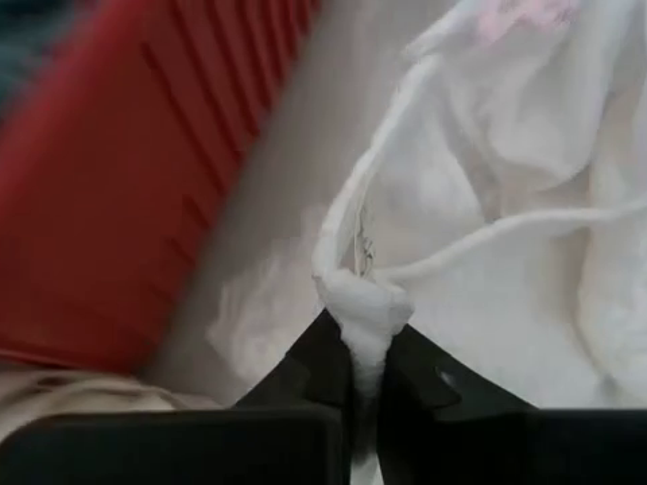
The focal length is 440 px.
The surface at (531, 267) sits 308 mm from the camera.
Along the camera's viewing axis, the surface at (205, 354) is 332 mm out.
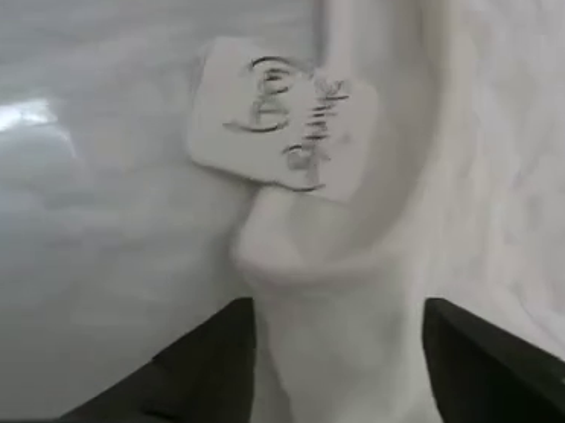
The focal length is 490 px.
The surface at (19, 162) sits 111 mm from the camera.
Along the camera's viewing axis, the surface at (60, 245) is 113 mm out.
